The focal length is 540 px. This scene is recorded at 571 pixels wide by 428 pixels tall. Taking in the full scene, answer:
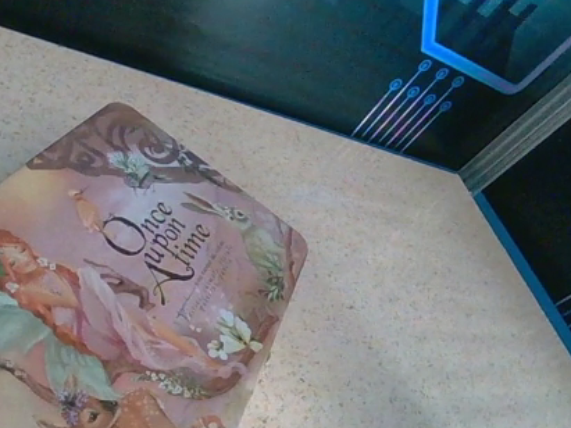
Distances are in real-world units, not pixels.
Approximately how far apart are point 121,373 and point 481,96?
74.1 centimetres

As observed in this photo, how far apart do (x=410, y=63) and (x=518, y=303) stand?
0.36m

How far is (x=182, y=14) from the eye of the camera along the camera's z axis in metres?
0.58

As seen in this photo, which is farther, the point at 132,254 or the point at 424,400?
the point at 424,400

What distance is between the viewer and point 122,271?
292 millimetres

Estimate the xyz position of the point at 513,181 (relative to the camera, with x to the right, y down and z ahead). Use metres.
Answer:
(0.374, -0.052, 0.937)

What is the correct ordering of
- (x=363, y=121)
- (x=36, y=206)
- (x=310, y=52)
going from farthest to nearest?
(x=363, y=121), (x=310, y=52), (x=36, y=206)

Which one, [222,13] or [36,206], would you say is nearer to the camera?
[36,206]

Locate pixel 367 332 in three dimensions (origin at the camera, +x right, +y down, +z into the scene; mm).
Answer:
(78, 115, 525)

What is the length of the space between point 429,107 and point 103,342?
0.68 m

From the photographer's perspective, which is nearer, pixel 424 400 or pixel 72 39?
pixel 424 400

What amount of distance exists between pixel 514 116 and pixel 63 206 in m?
0.79

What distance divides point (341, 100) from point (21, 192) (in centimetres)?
53.8

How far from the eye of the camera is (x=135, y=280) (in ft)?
0.96

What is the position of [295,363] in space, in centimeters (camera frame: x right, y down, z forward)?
(0.8, 12.4, 44.2)

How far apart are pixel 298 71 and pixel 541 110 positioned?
16.84 inches

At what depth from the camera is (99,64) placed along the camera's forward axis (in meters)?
0.55

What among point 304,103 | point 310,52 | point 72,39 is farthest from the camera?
point 304,103

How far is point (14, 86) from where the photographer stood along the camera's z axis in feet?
1.50

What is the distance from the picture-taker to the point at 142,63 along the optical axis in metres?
0.61

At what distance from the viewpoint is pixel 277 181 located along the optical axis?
60.5cm

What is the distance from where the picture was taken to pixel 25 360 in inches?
8.90

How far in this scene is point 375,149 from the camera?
0.81 m
